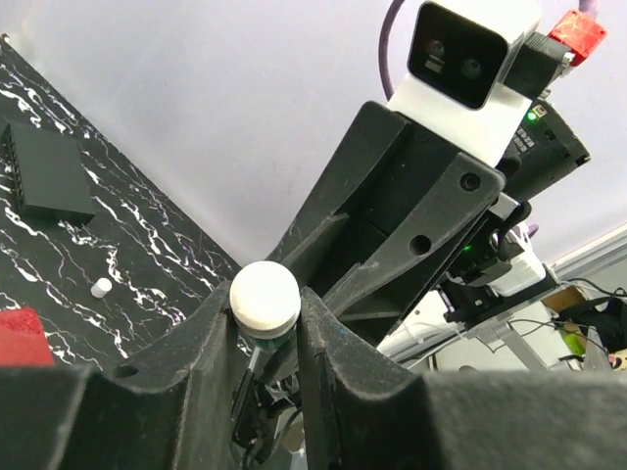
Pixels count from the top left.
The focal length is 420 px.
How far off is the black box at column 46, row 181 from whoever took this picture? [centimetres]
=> 57.3 centimeters.
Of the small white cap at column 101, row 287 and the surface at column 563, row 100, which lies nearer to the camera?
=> The small white cap at column 101, row 287.
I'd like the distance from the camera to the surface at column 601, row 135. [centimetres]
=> 71.4 centimeters.
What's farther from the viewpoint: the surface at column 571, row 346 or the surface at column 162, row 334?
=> The surface at column 571, row 346.
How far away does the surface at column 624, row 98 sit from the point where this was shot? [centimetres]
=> 68.0 centimeters.
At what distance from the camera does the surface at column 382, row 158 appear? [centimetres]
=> 19.6 centimeters.
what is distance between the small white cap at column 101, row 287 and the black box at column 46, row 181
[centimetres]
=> 17.5 centimeters.
